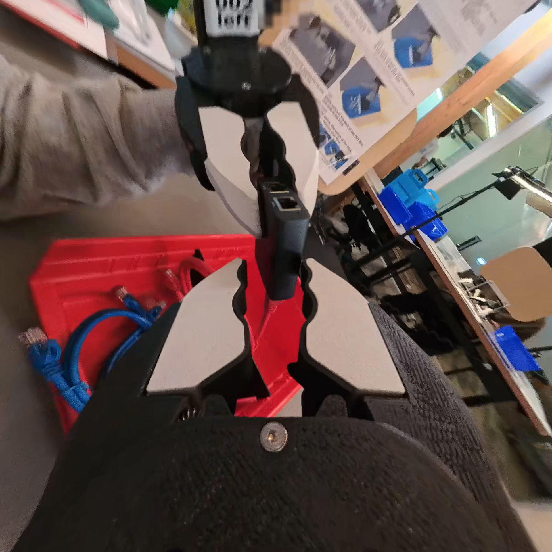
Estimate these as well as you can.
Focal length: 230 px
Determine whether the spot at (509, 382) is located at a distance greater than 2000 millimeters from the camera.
no
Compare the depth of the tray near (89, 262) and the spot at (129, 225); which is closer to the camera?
the tray near (89, 262)
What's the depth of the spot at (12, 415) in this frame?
around 189 millimeters
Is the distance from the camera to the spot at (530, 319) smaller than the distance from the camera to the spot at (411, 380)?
no
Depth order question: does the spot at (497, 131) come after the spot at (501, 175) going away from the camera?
yes
